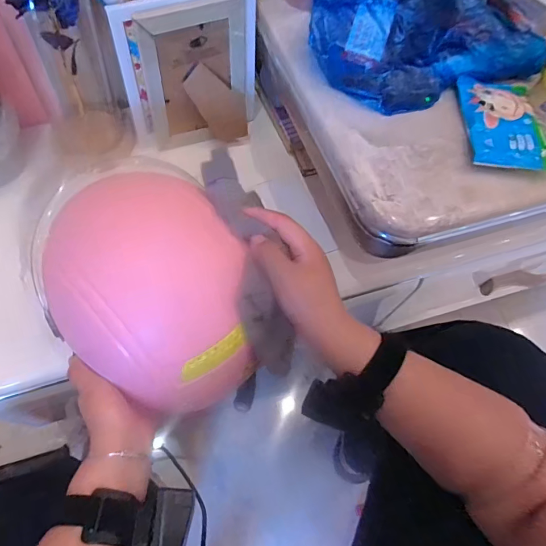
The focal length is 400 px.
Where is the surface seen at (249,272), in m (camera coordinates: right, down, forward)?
(-0.022, 0.000, 0.334)

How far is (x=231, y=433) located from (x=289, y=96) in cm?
57.4

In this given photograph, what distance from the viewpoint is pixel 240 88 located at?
1.692 ft

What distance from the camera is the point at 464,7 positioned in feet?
1.351

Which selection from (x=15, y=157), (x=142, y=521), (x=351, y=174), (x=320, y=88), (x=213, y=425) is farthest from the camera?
(x=213, y=425)

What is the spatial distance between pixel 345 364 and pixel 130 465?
0.194m

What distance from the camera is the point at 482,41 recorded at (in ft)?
1.369

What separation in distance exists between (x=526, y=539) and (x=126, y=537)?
27.6cm

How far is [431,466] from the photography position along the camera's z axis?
0.333 meters

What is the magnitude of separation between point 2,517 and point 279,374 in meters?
0.487

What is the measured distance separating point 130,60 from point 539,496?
0.547 meters

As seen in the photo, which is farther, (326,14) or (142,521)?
(326,14)

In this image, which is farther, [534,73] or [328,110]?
[534,73]

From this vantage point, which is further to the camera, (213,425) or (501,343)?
(213,425)

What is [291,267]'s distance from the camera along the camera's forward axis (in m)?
0.333

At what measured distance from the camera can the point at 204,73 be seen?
1.569 ft

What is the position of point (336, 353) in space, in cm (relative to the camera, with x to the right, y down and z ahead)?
(4.8, 6.4, 32.2)

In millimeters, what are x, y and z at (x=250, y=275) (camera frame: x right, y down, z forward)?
(-20, 2, 334)

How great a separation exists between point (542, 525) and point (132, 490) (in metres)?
0.287

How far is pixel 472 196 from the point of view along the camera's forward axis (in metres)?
0.387

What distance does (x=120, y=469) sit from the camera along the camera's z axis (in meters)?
0.306

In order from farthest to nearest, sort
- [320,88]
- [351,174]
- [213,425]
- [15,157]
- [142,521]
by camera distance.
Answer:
[213,425]
[15,157]
[320,88]
[351,174]
[142,521]

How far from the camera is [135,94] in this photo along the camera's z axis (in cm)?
47.9
